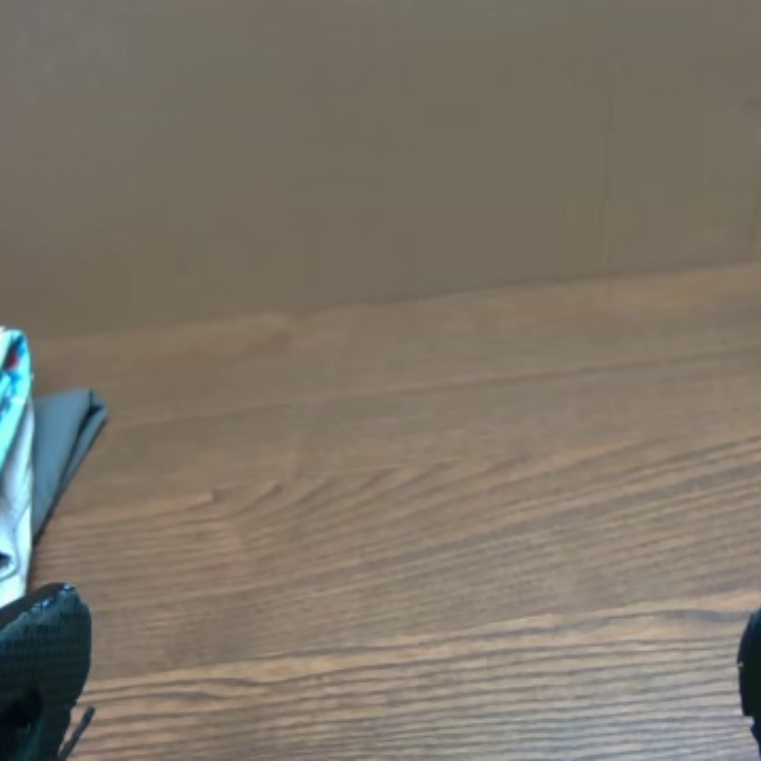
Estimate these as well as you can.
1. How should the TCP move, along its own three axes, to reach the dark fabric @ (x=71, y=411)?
left: 225 millimetres / down: 139 millimetres / forward: 314 millimetres
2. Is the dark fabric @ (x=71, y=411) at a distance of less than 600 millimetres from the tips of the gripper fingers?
yes
